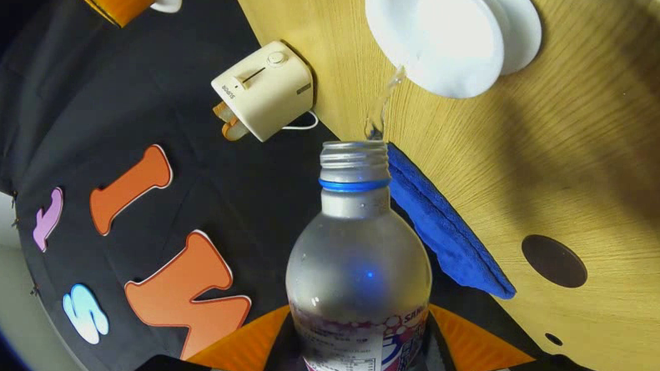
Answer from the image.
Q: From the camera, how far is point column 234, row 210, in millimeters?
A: 525 mm
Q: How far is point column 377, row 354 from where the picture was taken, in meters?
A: 0.083 m
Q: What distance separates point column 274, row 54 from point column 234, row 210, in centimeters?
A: 34.6 cm
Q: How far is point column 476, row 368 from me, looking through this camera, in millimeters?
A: 63 mm
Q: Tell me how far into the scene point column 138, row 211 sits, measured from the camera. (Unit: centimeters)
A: 51.7 cm
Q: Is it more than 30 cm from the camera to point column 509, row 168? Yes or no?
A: no
